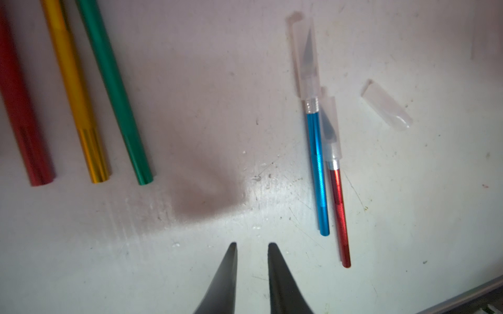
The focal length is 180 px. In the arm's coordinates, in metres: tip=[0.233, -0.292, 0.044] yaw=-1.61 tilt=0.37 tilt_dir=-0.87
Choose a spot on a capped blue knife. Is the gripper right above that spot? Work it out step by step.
Capped blue knife: pixel (317, 168)
Spot straight below the gripper: (240, 220)
Gap right in the picture ≈ 0.054 m
Gap up in the picture ≈ 0.034 m
Picture right, in the arm's axes = (cos(yaw), sin(yaw)) = (cos(-1.61), sin(-1.61)) = (-0.039, -0.999)
Picture up, in the arm's axes = (-sin(yaw), cos(yaw)) = (0.999, -0.039)
Move = gap right × picture right + gap up × picture up = 0.054 × (-0.039, -0.999) + 0.034 × (0.999, -0.039) = (0.032, -0.055) m
New position = tip + move = (0.233, -0.292) + (0.032, -0.055) = (0.265, -0.347) m
Distance to move = √(0.032² + (-0.055)²) = 0.064 m
Lined up (within 0.02 m)? 0.064 ≥ 0.02, so no
